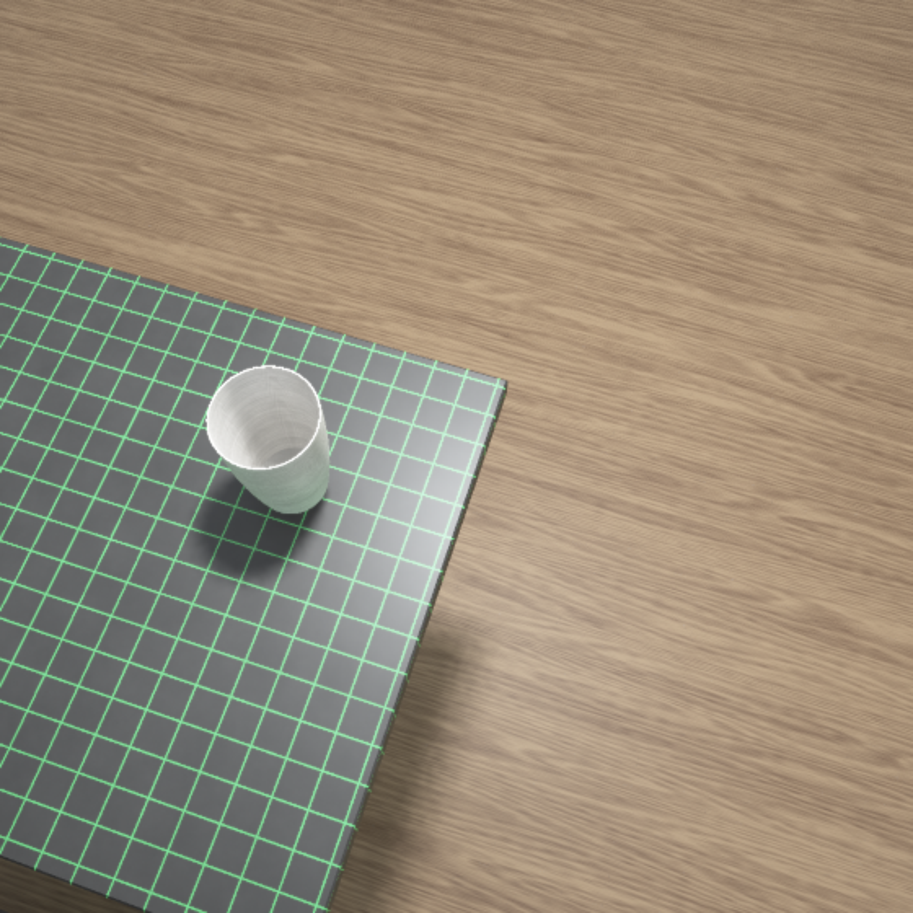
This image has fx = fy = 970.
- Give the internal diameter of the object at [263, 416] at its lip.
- 0.087m
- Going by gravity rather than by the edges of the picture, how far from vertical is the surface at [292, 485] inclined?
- 3 degrees
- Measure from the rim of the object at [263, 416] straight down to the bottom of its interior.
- 0.135m
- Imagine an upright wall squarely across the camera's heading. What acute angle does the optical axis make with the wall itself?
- 23 degrees
